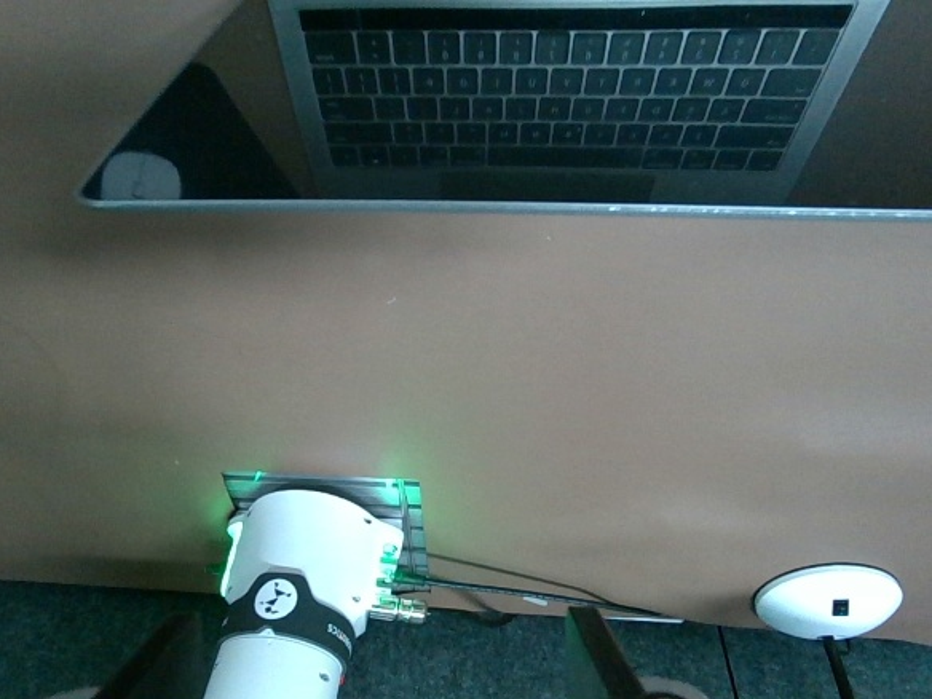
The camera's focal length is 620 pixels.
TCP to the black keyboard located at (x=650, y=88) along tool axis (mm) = 183
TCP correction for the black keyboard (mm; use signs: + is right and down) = [+130, -208]
